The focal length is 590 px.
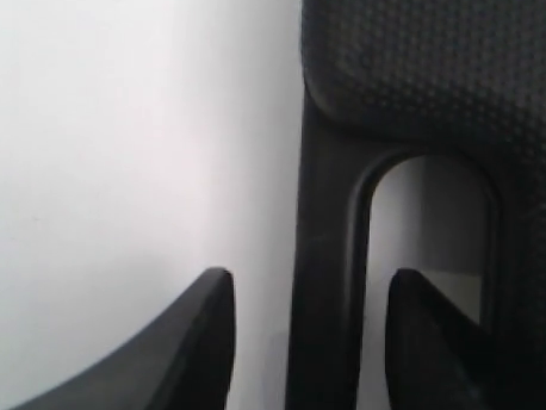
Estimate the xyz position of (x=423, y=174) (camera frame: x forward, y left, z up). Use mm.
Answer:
(136, -35, 7)

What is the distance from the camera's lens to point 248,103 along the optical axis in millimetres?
149

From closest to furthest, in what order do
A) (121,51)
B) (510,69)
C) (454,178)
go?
(510,69) → (454,178) → (121,51)

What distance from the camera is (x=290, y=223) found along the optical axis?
146 mm

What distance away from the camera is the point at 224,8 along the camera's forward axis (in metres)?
0.150

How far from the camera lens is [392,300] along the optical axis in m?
0.111

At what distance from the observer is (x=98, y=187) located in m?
0.159

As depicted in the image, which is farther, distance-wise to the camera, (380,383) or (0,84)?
(0,84)

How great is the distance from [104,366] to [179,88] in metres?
0.089

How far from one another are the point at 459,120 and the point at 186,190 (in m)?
0.080

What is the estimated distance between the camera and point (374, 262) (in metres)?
0.140

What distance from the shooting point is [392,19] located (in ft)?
0.307

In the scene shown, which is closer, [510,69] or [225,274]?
[510,69]

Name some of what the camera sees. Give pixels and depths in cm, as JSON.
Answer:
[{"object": "table", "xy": [92, 131], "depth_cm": 15.9}]

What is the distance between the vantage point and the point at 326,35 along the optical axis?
9.7cm

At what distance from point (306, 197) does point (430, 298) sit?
29mm

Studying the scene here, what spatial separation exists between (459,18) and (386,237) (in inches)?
2.41

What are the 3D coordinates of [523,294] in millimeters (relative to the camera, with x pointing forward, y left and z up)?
(92, -39, -14)
